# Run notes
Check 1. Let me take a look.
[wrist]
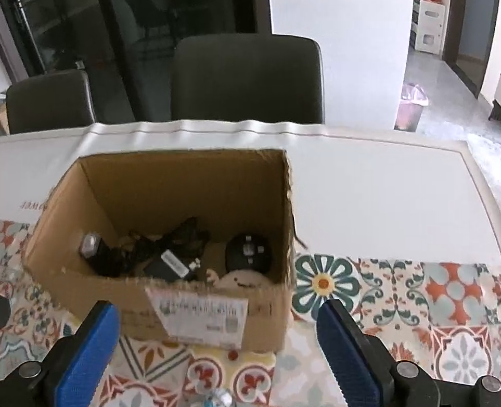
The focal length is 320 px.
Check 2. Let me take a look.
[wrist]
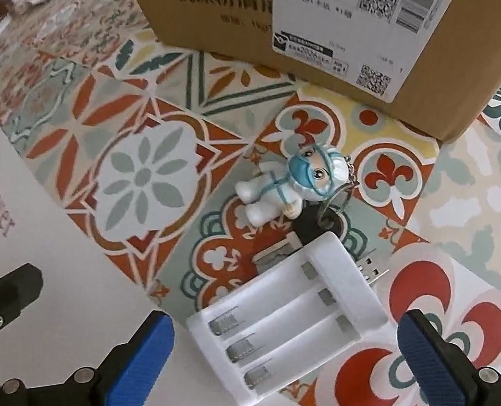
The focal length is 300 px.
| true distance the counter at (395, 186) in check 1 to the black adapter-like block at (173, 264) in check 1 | 35.9cm. |
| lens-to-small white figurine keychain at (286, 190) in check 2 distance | 13.0cm. |
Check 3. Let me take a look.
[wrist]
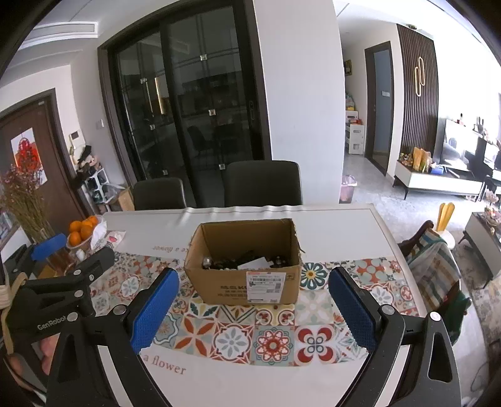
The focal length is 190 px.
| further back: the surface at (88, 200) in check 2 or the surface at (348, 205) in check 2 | The surface at (88, 200) in check 2. |
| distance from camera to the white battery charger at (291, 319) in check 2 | 11.7cm. |
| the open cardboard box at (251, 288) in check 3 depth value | 38.6cm. |
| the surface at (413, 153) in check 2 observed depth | 14.6cm. |
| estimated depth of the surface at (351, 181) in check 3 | 189.5cm. |
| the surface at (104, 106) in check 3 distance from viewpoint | 128.7cm. |
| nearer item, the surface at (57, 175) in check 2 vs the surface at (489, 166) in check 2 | The surface at (489, 166) in check 2. |
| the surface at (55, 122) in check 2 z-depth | 20.8cm. |
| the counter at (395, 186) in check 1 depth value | 47.9cm. |
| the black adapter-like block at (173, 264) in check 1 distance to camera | 35.6cm. |
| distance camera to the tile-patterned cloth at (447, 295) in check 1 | 34.3cm. |
